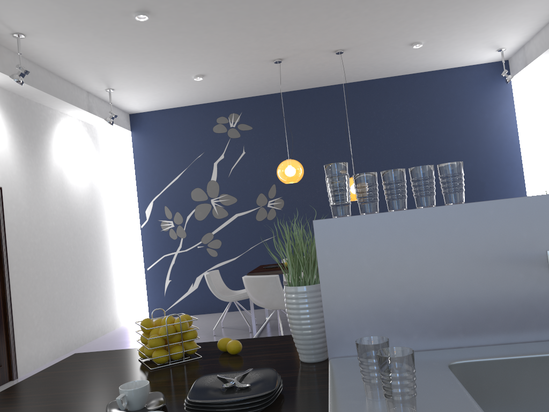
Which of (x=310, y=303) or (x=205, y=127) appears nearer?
(x=310, y=303)

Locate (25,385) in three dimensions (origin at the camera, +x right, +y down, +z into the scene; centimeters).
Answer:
(-84, 61, 161)

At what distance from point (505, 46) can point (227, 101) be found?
4284mm

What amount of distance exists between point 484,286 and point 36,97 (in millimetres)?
5919

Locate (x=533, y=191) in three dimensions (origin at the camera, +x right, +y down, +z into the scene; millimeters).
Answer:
(4151, -237, 7629)

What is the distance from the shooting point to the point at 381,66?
7090 millimetres

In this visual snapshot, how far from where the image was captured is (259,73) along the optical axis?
6786 millimetres

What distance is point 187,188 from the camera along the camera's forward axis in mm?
7980

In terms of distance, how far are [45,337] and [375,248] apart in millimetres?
5436

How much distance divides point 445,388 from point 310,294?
0.54 meters

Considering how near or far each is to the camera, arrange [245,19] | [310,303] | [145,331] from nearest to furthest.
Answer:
[310,303], [145,331], [245,19]

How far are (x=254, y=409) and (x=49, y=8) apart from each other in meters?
4.42

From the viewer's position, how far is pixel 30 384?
1.61 meters

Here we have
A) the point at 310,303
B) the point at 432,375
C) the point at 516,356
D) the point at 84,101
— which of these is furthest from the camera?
the point at 84,101

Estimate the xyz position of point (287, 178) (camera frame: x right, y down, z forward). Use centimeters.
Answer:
(17, -35, 612)

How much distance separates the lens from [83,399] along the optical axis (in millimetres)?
1388

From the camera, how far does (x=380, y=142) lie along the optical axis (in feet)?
25.1

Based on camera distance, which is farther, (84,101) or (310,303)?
(84,101)

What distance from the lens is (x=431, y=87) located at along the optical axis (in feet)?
24.9

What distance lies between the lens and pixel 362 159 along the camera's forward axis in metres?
7.66

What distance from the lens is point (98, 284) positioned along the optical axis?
704 centimetres

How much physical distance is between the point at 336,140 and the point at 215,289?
3204 millimetres

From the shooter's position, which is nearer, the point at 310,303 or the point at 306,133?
the point at 310,303
